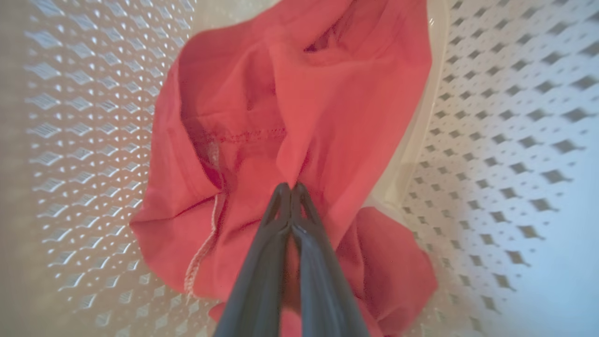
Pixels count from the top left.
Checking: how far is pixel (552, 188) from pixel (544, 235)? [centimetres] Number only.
2.2

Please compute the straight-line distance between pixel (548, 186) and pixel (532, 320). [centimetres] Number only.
5.9

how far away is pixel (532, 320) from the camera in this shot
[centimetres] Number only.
9.2

